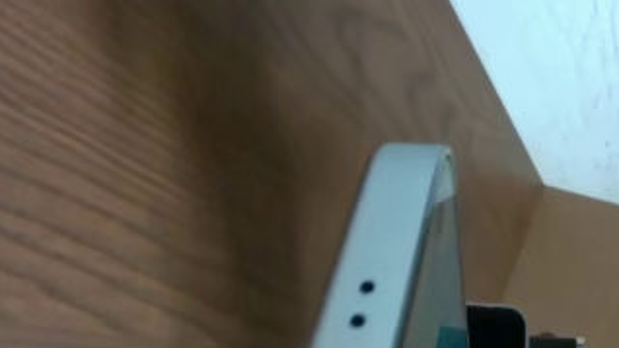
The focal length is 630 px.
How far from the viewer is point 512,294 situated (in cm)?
100.4

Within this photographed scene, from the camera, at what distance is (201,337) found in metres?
0.438

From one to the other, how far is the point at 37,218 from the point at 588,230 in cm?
87.0

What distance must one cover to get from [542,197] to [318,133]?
0.681m

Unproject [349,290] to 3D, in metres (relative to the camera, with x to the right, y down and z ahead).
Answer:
(0.005, 0.015, 0.084)

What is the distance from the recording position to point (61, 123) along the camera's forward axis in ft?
1.043

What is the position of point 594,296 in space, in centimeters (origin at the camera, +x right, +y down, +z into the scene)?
(44.8, 19.5, 93.1)

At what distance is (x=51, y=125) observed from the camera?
31.5 centimetres

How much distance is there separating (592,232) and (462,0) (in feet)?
1.856

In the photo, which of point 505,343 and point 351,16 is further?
point 351,16

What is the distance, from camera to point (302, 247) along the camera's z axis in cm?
50.3

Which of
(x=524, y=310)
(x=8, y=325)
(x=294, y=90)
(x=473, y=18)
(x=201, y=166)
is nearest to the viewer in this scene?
(x=8, y=325)

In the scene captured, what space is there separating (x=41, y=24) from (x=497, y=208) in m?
0.688

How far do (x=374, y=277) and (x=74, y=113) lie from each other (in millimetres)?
267

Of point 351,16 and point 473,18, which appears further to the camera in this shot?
point 473,18

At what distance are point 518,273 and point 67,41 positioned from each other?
2.832 ft

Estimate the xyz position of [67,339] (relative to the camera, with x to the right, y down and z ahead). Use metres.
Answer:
(-0.122, 0.085, 0.355)

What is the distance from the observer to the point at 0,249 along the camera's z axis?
1.030 feet

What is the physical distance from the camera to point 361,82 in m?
0.502

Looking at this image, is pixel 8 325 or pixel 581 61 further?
pixel 581 61

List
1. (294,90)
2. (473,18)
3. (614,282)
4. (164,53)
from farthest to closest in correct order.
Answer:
(614,282) > (473,18) > (294,90) > (164,53)

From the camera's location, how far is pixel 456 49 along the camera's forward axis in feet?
2.038

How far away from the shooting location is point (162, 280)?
1.301ft
